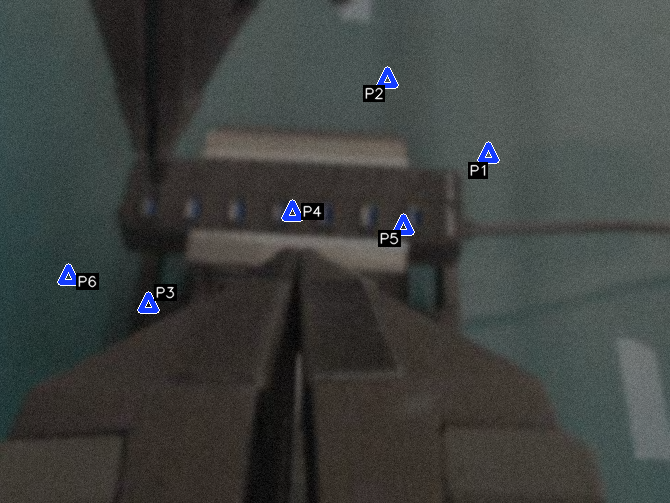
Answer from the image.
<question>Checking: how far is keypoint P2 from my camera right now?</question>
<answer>The depth is 50.5 centimeters.</answer>
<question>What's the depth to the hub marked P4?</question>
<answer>I'd say 39.8 centimeters.</answer>
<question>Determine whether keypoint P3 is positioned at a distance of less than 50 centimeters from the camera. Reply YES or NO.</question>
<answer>YES</answer>
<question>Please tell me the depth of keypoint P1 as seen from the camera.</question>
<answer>Its depth is about 47.7 centimeters.</answer>
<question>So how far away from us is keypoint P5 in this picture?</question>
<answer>Roughly 39.2 centimeters.</answer>
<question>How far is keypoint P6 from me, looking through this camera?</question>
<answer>Maybe 43.0 centimeters.</answer>
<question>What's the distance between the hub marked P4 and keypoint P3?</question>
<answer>It comes to 8.2 centimeters.</answer>
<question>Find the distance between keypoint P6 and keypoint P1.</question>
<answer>Just about 22.7 centimeters.</answer>
